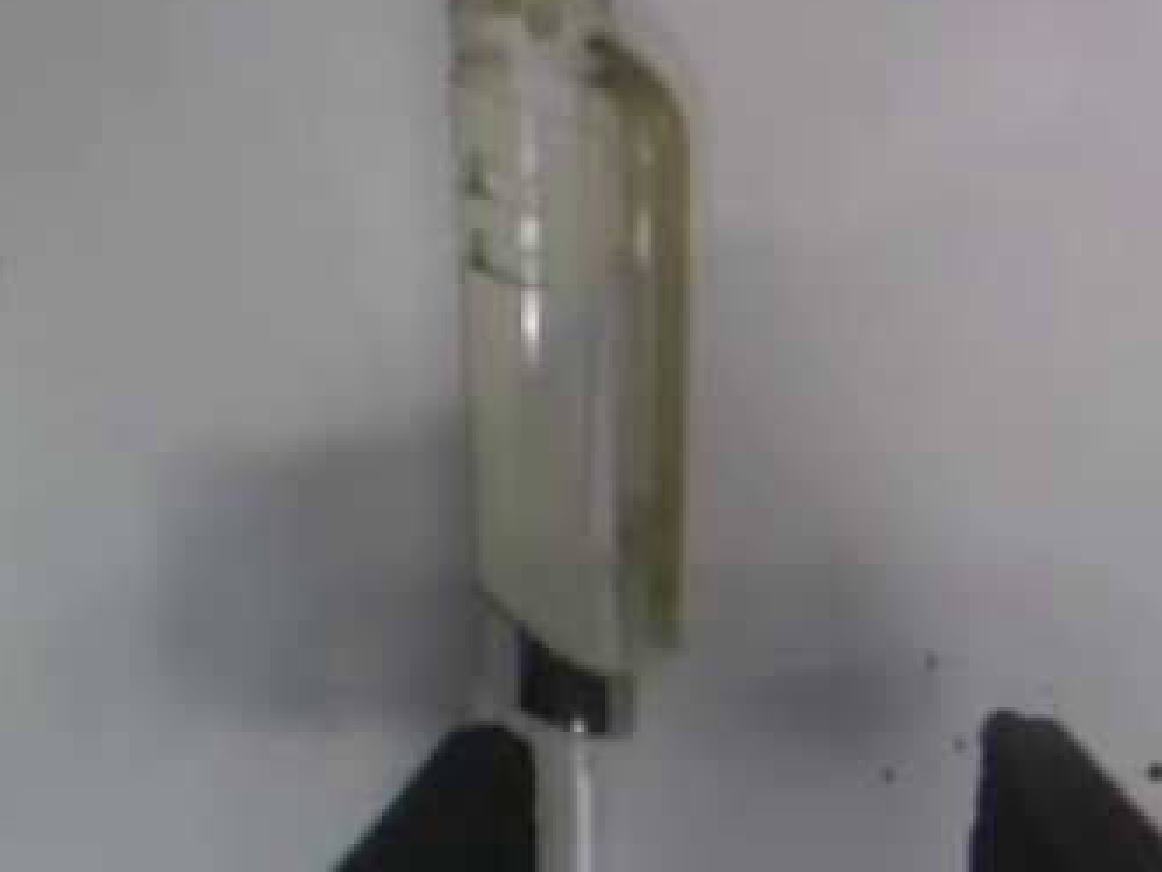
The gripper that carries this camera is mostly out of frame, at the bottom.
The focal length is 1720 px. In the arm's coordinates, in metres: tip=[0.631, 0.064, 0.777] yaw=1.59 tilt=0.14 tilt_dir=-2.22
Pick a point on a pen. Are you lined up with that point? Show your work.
Pen: pixel (575, 488)
Going straight down, the gripper lands at: (765, 767)
Offset right in the picture ~ -0.013 m
Offset up in the picture ~ 0.024 m
Picture right, in the arm's axes = (cos(yaw), sin(yaw)) = (cos(1.59), sin(1.59)) = (-0.019, 1.000)
Picture up, in the arm's axes = (-sin(yaw), cos(yaw)) = (-1.000, -0.019)
Move = offset right * picture right + offset up * picture up = -0.013 * (-0.019, 1.000) + 0.024 * (-1.000, -0.019) = (-0.024, -0.013) m
New position = tip + move = (0.631, 0.064) + (-0.024, -0.013) = (0.607, 0.051) m
Length of the move = sqrt((-0.024)**2 + (-0.013)**2) = 0.027 m
Lined up (within 0.02 m)? 0.027 >= 0.02, so no
